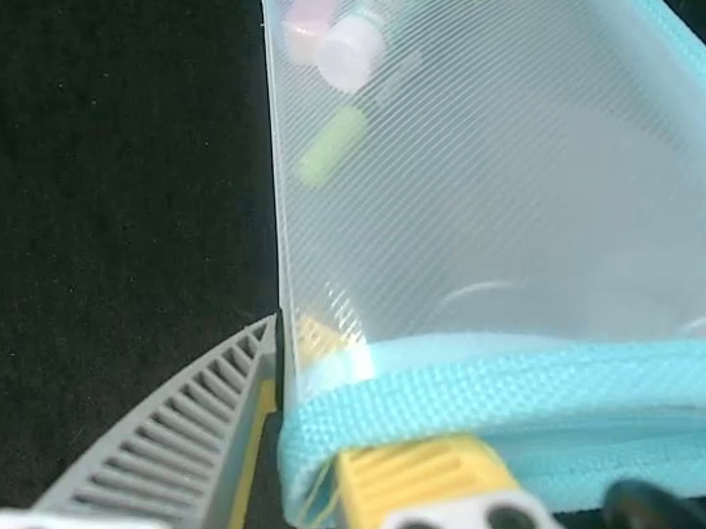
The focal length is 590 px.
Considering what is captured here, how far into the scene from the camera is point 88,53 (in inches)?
9.45

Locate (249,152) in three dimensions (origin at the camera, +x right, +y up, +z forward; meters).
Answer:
(-0.043, 0.047, 0.243)

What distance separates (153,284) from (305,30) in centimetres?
12.1

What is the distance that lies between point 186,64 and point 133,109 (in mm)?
29

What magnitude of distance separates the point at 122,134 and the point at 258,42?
68 millimetres

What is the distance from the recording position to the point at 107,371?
0.253 m

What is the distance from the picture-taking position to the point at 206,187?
0.244 meters

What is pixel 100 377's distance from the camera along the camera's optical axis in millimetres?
253

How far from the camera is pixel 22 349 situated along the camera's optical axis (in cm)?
25.2

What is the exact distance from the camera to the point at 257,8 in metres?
0.237

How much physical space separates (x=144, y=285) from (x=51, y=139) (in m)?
0.072

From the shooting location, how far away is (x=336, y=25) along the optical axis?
0.216 meters

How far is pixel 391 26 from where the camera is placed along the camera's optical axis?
0.217 m

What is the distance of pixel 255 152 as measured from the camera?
243 mm

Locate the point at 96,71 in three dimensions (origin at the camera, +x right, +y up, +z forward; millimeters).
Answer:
(-106, 79, 241)

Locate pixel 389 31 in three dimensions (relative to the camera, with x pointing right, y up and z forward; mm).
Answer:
(14, 86, 216)

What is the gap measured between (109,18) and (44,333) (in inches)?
5.29

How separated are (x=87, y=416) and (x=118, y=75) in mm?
145
